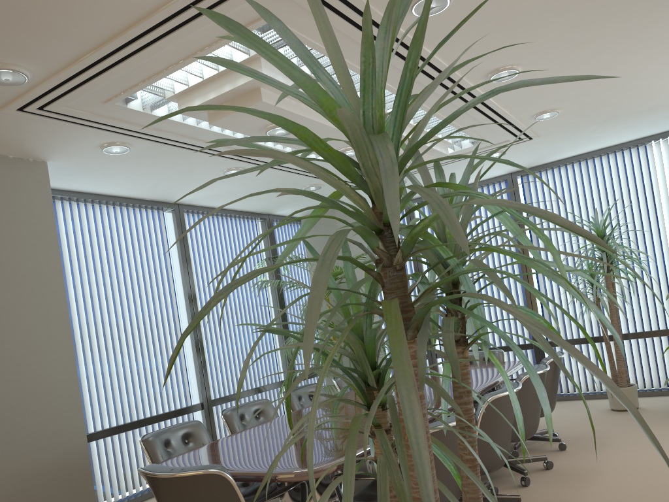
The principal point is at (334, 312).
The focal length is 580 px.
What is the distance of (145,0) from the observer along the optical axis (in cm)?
264

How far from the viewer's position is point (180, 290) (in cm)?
650

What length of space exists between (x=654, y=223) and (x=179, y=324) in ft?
18.6

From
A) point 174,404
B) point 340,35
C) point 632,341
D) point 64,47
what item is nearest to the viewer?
point 64,47

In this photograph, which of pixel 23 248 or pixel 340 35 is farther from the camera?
pixel 23 248

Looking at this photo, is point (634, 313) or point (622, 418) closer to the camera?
point (622, 418)

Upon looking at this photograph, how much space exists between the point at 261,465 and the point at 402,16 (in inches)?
101

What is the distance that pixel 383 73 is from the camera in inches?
33.8

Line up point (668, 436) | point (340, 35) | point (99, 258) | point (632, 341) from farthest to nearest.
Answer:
1. point (632, 341)
2. point (99, 258)
3. point (668, 436)
4. point (340, 35)

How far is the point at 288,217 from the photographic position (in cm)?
94

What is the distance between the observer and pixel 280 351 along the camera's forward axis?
785 centimetres

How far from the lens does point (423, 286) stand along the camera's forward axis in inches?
45.9

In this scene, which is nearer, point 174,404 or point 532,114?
point 532,114

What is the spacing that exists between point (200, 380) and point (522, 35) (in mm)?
4637

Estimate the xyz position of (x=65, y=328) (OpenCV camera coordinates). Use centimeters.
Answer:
(-209, 13, 448)

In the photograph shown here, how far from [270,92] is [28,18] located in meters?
1.40

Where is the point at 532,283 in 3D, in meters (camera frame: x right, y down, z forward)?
(2.59, -0.38, 7.54)

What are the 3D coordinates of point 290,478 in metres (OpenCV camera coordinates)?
(-0.22, 0.83, 2.88)

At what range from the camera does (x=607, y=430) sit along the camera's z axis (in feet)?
18.5

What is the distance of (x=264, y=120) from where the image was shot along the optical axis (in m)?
3.86

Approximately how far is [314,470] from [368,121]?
2263 millimetres

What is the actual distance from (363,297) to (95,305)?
3465mm

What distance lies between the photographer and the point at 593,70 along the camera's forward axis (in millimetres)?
4370
